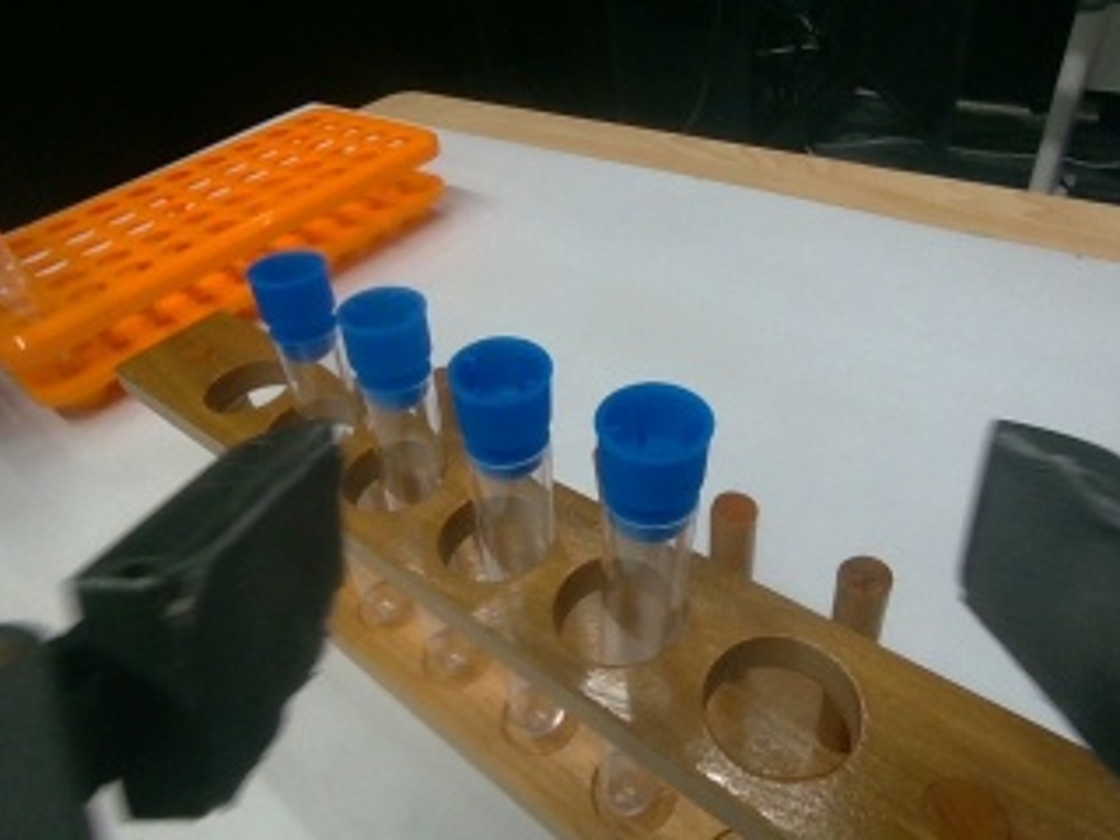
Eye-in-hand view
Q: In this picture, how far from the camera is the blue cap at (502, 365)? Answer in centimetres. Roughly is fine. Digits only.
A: 12
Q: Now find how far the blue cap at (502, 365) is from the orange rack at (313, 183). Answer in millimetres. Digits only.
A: 324
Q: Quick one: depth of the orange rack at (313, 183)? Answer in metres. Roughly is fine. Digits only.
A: 0.40
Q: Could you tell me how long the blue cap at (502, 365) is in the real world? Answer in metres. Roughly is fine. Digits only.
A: 0.02
